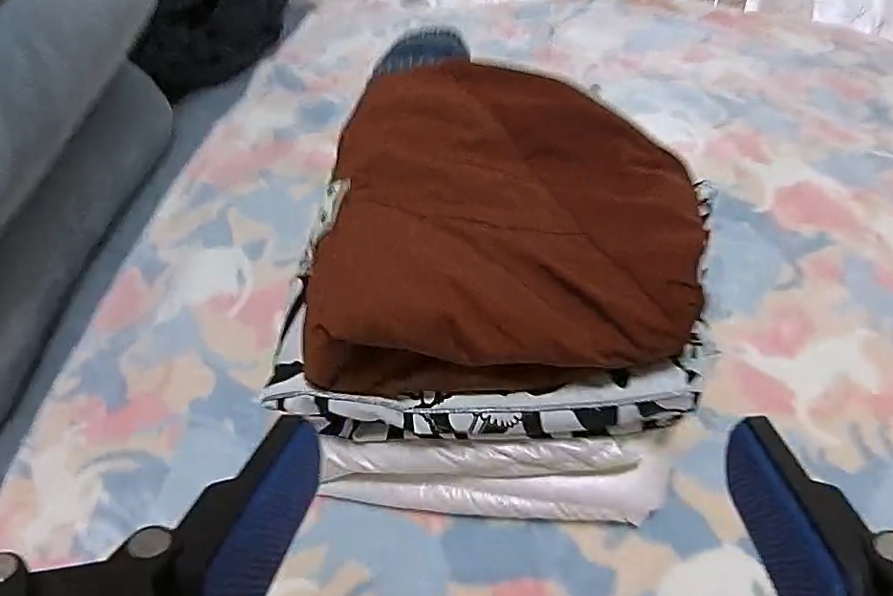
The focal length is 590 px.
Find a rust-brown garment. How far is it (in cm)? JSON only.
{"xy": [516, 238], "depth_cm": 36.5}
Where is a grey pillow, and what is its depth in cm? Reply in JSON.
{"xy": [97, 165], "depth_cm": 59.4}
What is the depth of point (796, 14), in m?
1.10
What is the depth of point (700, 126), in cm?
75.8
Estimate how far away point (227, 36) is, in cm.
92.3
